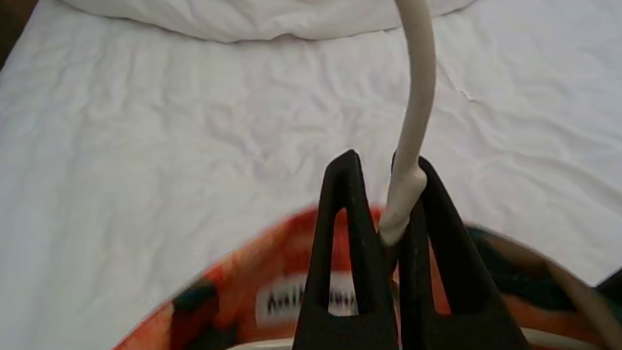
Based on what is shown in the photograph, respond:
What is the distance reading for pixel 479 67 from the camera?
0.70 metres

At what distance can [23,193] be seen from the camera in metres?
0.66

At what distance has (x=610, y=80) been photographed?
63.2 cm

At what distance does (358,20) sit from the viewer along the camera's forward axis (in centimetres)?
80.3

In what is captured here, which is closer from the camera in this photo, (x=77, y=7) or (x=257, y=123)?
(x=257, y=123)

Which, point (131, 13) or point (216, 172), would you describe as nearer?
point (216, 172)

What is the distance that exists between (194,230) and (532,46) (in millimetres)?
546

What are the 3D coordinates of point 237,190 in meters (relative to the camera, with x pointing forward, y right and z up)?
(0.614, -0.089, -0.020)

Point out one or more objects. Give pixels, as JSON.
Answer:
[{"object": "hanger", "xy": [415, 83]}]

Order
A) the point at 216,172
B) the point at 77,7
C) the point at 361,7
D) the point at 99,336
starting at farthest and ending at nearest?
1. the point at 77,7
2. the point at 361,7
3. the point at 216,172
4. the point at 99,336

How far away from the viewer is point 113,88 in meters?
0.82

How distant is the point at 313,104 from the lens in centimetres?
70.9

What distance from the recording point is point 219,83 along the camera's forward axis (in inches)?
30.95

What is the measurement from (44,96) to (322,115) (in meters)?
0.47

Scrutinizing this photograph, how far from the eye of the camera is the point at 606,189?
50.9 cm

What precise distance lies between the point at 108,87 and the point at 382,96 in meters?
0.45

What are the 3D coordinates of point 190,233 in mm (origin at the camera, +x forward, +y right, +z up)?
(576, -138, -68)

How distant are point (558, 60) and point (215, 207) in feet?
1.68
